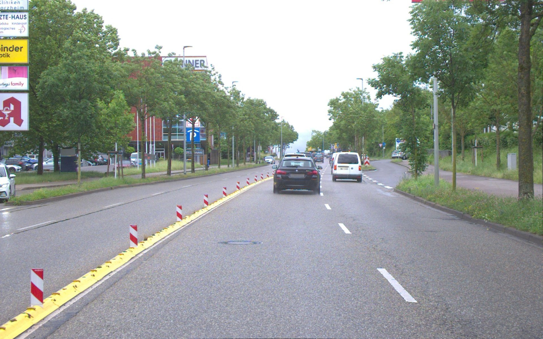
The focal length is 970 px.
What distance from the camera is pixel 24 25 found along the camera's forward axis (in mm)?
60307

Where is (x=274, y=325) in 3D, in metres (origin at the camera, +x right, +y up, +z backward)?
(0.04, -1.44, -8.85)

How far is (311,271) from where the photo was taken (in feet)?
42.6

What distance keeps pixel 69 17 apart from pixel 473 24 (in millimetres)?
41317

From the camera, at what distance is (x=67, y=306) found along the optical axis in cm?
955

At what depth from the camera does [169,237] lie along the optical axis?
17563 millimetres

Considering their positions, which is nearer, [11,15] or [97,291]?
[97,291]

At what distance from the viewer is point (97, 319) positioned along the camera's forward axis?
8933 millimetres

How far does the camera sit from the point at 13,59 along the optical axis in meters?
60.3

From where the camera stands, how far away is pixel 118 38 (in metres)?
72.7

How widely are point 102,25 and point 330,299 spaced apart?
201 feet

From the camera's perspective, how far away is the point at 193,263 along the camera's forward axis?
44.8 ft

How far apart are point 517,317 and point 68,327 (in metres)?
4.25

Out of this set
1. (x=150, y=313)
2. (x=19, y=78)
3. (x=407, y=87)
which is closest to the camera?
(x=150, y=313)

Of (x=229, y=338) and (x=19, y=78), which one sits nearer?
(x=229, y=338)

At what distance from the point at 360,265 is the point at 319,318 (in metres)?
4.37

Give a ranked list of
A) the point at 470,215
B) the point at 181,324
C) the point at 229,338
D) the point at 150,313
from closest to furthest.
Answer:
the point at 229,338, the point at 181,324, the point at 150,313, the point at 470,215

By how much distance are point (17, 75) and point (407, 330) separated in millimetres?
54876

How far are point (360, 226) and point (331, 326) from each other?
40.1ft

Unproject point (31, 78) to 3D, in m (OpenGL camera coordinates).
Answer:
(-14.84, 5.39, -60.33)

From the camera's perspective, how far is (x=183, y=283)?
11.3 meters

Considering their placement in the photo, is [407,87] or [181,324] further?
[407,87]

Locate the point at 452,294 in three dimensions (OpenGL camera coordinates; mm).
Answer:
(2072, -1442, -10972)
